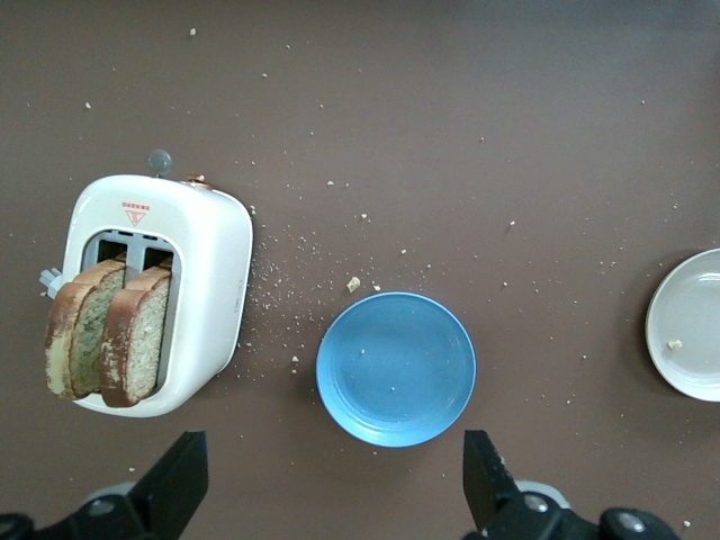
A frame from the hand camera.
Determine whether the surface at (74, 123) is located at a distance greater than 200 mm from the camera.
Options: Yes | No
Yes
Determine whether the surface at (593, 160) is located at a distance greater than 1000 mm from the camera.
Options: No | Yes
No
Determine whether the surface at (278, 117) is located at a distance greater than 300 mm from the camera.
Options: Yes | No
Yes
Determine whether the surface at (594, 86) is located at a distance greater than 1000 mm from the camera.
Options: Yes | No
No
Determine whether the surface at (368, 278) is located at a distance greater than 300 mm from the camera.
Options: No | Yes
Yes
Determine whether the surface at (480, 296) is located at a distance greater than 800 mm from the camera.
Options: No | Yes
No
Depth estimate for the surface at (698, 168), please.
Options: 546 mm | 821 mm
546 mm
